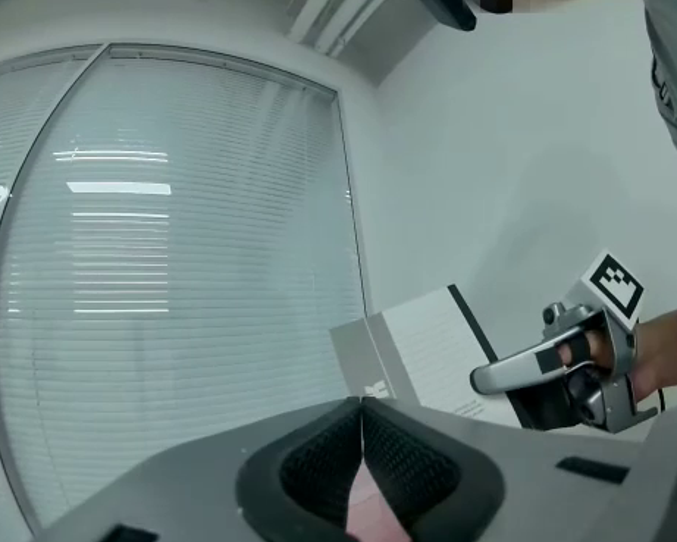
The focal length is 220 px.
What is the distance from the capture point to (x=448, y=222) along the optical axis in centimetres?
68.2

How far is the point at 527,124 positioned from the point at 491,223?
324 millimetres

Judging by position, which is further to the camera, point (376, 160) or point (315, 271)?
point (376, 160)

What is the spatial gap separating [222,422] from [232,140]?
797 millimetres

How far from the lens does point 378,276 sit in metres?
0.71

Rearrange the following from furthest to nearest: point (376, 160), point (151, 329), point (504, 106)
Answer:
point (376, 160) > point (504, 106) > point (151, 329)

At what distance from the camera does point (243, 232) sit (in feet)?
1.89

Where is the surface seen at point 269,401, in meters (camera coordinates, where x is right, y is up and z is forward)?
(-0.172, -0.311, 0.472)

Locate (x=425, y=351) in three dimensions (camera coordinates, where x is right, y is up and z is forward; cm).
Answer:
(8.6, -8.0, 20.2)

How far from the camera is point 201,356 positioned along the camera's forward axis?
436mm

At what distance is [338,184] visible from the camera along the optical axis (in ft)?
2.50

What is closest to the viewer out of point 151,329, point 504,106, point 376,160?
point 151,329

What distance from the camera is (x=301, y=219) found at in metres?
0.67

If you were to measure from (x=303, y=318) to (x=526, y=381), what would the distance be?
1.688ft

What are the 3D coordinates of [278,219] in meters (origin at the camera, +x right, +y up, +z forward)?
(-0.175, 0.150, 0.635)

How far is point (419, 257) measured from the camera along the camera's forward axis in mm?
775

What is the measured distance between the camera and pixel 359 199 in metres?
0.76

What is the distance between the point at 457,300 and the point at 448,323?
1.25 inches

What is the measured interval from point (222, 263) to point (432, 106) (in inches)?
36.19

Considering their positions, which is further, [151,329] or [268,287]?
[268,287]

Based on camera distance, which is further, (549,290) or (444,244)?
(444,244)

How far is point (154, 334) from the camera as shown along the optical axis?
1.310 feet

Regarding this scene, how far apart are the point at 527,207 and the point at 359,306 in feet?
1.86
